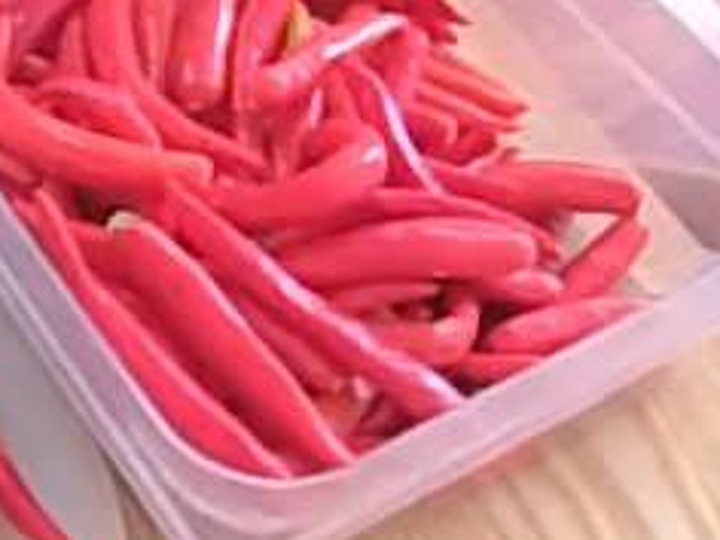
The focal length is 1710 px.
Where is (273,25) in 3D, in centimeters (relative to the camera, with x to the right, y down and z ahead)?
(-3.1, -8.8, 61.6)

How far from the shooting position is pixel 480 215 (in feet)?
1.845

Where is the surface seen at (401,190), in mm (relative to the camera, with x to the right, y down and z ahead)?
(13, -26, 569)

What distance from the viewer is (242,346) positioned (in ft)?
1.741

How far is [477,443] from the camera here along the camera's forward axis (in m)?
0.487

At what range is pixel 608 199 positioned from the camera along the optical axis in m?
0.633

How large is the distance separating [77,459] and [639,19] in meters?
0.244

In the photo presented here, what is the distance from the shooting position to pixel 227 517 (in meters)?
0.459

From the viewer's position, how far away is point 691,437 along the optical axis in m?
0.604

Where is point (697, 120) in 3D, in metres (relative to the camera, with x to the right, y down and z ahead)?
(0.111, -0.050, 0.591)

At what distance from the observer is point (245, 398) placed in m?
0.532

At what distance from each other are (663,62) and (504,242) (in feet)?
0.312

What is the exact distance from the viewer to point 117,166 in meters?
0.545

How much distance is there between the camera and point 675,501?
0.590 metres
